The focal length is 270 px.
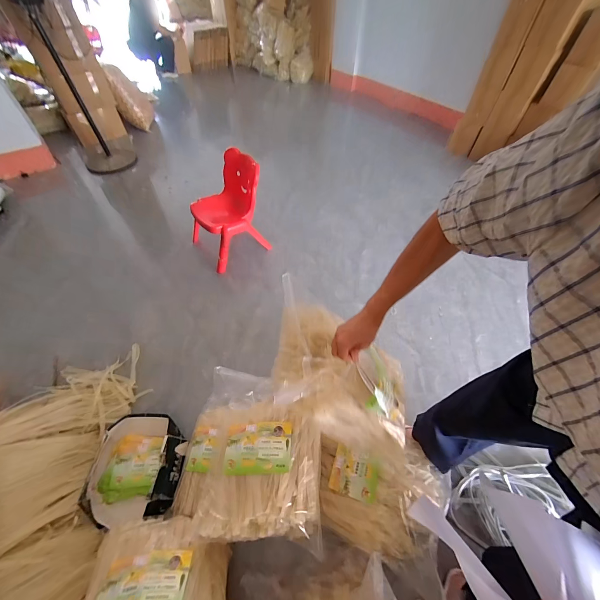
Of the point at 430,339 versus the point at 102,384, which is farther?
the point at 430,339

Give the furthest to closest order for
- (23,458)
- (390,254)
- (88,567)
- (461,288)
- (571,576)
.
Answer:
1. (390,254)
2. (461,288)
3. (23,458)
4. (88,567)
5. (571,576)

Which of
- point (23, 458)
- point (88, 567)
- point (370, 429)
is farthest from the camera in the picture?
point (23, 458)

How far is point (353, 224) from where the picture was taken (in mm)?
1959

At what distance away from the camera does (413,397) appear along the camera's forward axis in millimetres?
1133

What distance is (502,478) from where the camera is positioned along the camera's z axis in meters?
0.919

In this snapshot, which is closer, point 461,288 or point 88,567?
point 88,567

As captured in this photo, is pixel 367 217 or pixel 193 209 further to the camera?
pixel 367 217

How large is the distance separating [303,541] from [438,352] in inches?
37.11

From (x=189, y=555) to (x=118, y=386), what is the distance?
2.275 feet

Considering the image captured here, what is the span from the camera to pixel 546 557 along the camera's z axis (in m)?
0.340

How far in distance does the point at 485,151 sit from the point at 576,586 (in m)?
2.547

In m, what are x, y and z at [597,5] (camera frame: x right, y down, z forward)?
(1.598, -1.581, 1.468)

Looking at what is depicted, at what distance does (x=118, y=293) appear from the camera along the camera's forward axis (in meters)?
1.364

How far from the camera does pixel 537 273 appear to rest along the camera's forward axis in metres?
0.230

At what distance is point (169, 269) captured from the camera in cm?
145.4

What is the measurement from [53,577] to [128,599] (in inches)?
12.22

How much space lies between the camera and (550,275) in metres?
0.219

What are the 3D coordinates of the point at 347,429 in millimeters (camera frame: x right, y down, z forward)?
(118, 323, 685)

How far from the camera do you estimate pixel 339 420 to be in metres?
0.673

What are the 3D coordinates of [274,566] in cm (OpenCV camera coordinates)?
(-7.8, 80.3, 82.6)

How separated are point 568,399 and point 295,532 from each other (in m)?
0.779

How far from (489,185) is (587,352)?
0.572ft
